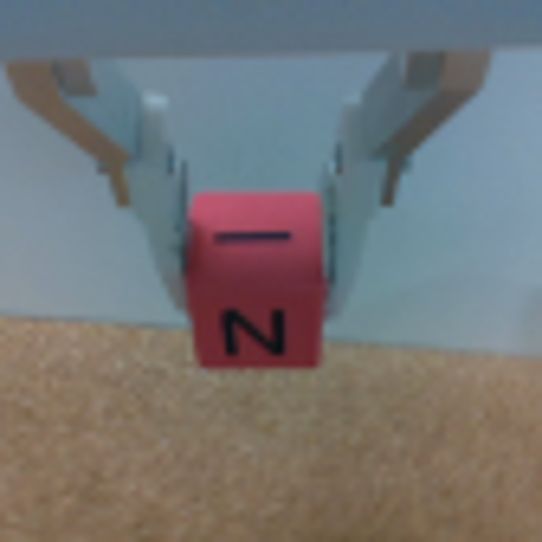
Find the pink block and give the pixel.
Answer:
(254, 287)

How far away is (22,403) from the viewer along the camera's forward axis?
353 mm

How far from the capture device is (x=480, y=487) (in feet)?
1.22

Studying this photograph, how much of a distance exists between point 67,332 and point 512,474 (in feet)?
0.87

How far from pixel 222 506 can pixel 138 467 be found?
0.150 feet

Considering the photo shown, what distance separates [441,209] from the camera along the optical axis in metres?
0.40

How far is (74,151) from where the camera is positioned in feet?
1.19

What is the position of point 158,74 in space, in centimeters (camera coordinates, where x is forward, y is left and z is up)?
(35.0, 6.1, 10.2)

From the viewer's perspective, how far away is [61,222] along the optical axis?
0.38 metres

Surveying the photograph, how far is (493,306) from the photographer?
0.44 metres

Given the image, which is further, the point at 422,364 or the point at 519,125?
the point at 422,364

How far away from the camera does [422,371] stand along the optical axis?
43.3cm

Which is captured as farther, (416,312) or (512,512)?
(416,312)

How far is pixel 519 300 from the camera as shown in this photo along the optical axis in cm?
43.9

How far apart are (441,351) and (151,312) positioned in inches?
7.51

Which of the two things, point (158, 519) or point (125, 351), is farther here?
point (125, 351)

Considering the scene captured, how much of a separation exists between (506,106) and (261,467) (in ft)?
0.76

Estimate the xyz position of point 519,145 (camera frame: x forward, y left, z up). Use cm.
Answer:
(38.2, -13.5, 7.1)
